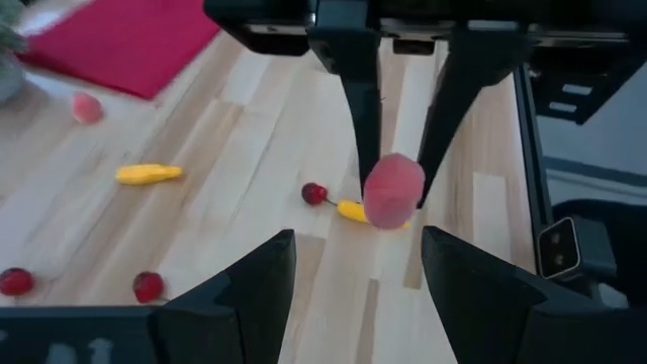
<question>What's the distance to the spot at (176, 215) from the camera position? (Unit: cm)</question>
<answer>30.9 centimetres.</answer>
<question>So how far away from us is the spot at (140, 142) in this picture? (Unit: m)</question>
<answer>0.357 metres.</answer>
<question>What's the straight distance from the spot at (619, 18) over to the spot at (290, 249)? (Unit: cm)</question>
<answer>13.8 centimetres.</answer>
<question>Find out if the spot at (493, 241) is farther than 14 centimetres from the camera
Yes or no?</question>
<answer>Yes.</answer>
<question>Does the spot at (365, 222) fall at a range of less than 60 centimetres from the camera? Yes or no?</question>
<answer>Yes.</answer>
